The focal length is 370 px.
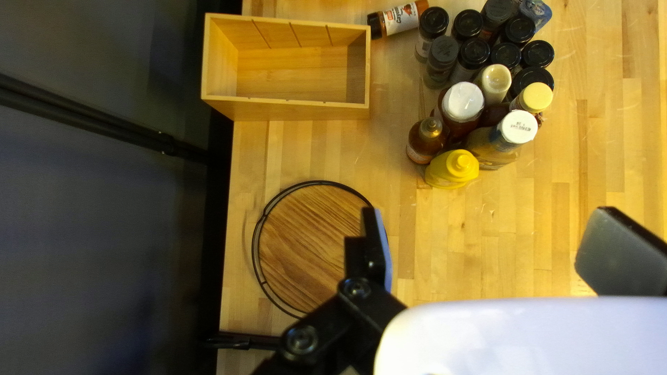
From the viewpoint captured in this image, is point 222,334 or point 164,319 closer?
point 222,334

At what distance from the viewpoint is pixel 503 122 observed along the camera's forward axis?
1.449ft

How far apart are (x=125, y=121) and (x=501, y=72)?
628mm

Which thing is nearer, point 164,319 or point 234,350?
point 234,350

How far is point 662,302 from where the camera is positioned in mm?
81

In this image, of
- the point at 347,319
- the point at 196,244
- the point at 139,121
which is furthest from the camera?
the point at 196,244

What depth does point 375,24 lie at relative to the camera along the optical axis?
652 millimetres

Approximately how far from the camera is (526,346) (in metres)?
0.07

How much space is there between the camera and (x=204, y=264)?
0.91m

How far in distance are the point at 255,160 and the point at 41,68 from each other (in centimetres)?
34.3

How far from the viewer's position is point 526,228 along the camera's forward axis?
62.4 cm

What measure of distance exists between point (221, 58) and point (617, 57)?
2.257 ft

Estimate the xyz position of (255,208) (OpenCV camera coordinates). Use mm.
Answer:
(-146, 28, 697)

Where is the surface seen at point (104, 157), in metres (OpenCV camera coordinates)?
(-0.381, -0.061, 0.610)

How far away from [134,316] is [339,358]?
2.312 feet

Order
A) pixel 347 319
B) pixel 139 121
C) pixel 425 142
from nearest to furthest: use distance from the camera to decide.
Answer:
pixel 347 319
pixel 425 142
pixel 139 121

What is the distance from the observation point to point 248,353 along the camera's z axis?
2.206 ft

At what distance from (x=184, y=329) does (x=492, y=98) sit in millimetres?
780

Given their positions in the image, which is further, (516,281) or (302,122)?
(302,122)

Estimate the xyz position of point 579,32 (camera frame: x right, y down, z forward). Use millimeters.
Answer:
(434, -285, 638)

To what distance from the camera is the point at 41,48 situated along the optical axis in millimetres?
504

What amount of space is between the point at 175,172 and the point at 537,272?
2.410 ft

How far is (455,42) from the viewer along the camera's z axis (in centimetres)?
55.6
